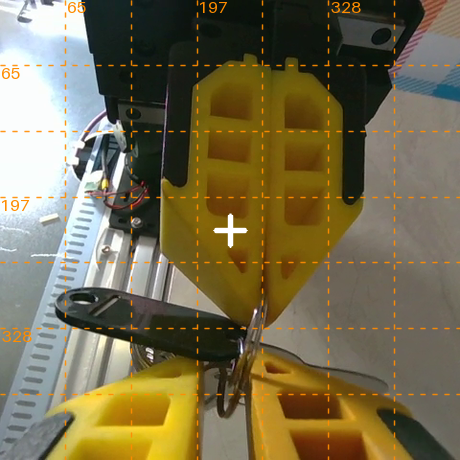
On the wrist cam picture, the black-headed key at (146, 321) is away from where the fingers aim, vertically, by 11mm up.
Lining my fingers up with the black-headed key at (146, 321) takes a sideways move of 19mm to the left.
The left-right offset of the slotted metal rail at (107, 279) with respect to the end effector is 130mm to the left.
